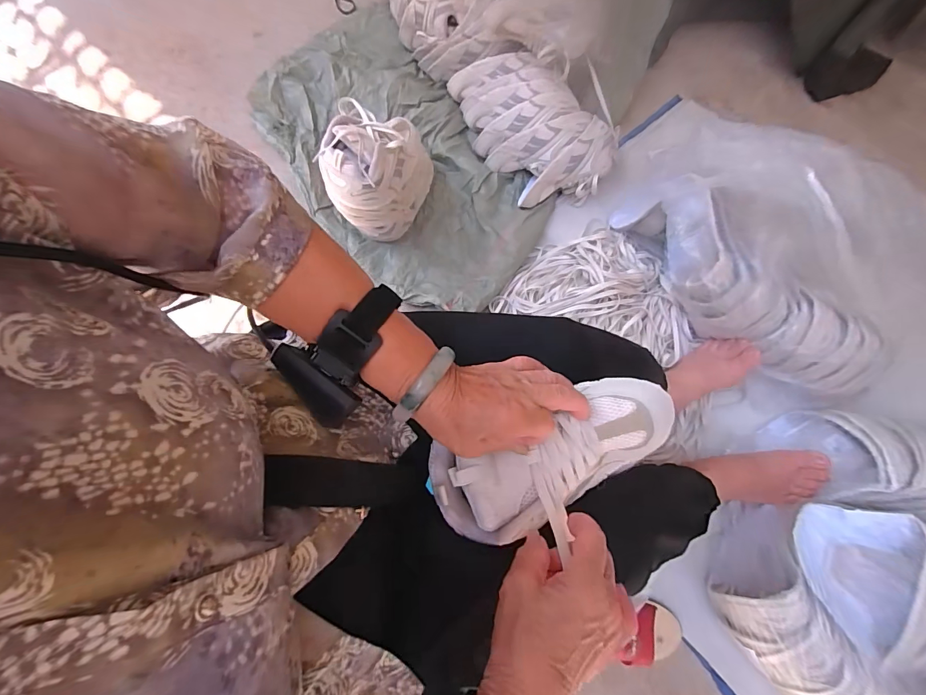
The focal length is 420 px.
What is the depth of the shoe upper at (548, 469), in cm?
35.9
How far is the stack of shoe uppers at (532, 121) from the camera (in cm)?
83.5
